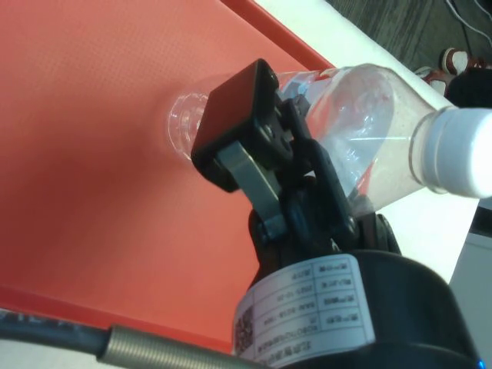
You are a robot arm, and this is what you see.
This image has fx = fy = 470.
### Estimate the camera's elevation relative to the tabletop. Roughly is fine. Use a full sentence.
The lens's height over the tabletop is 33 centimetres.

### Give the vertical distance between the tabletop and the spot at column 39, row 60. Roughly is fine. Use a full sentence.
Relative to the tabletop, the height of the spot at column 39, row 60 is 0 centimetres.

